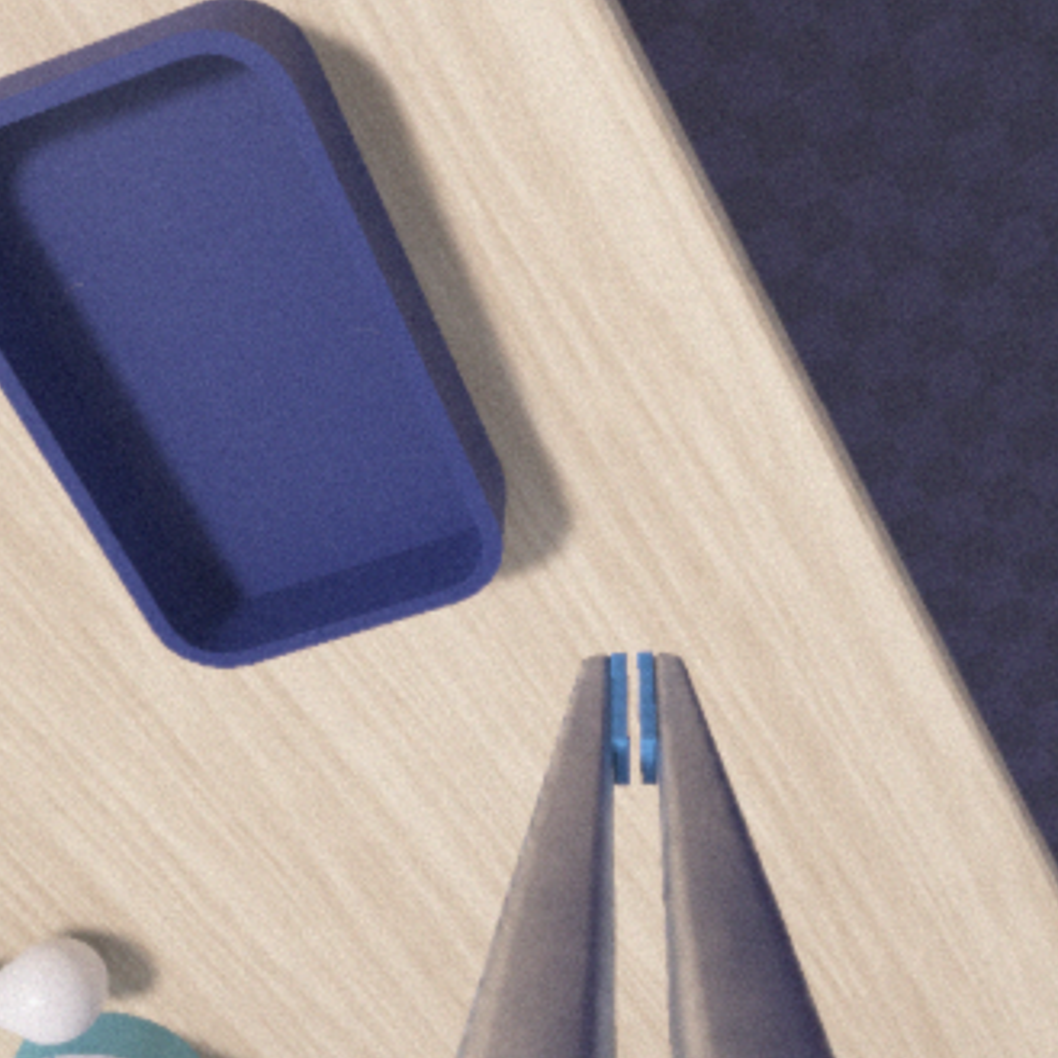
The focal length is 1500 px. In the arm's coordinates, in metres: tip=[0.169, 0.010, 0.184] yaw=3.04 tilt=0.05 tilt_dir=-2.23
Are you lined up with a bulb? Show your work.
Bulb: pixel (33, 995)
Spot straight below the gripper: (597, 142)
Offset right in the picture ~ -0.161 m
Offset up in the picture ~ -0.223 m
Picture right, in the arm's axes = (cos(yaw), sin(yaw)) = (cos(3.04), sin(3.04)) = (-0.995, 0.101)
Picture up, in the arm's axes = (-sin(yaw), cos(yaw)) = (-0.101, -0.995)
Move = offset right * picture right + offset up * picture up = -0.161 * (-0.995, 0.101) + (-0.223) * (-0.101, -0.995) = (0.183, 0.206) m
Target = tip + move = (0.169, 0.010) + (0.183, 0.206) = (0.352, 0.216) m
Length of the move = sqrt(0.183**2 + 0.206**2) = 0.276 m
Lined up (within 0.02 m)? 0.276 >= 0.02, so no
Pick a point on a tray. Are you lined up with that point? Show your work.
Tray: pixel (210, 332)
Spot straight below the gripper: (597, 142)
Offset right in the picture ~ -0.087 m
Offset up in the picture ~ -0.038 m
Picture right, in the arm's axes = (cos(yaw), sin(yaw)) = (cos(3.04), sin(3.04)) = (-0.995, 0.101)
Picture up, in the arm's axes = (-sin(yaw), cos(yaw)) = (-0.101, -0.995)
Move = offset right * picture right + offset up * picture up = -0.087 * (-0.995, 0.101) + (-0.038) * (-0.101, -0.995) = (0.090, 0.029) m
Target = tip + move = (0.169, 0.010) + (0.090, 0.029) = (0.259, 0.039) m
Length of the move = sqrt(0.090**2 + 0.029**2) = 0.095 m
Lined up (within 0.02 m)? 0.095 >= 0.02, so no
